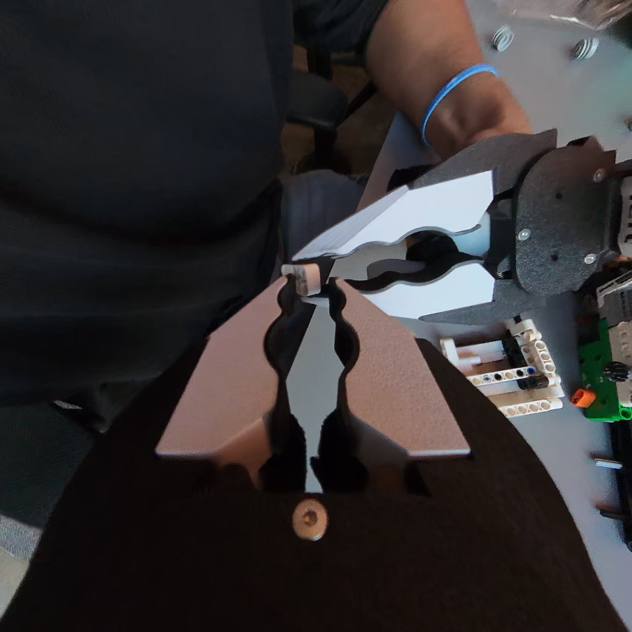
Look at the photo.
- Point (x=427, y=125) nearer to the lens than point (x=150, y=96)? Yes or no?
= no
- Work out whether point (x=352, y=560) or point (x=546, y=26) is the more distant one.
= point (x=546, y=26)
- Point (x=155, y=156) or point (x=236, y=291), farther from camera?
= point (x=236, y=291)
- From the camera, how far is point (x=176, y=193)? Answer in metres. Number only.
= 0.23
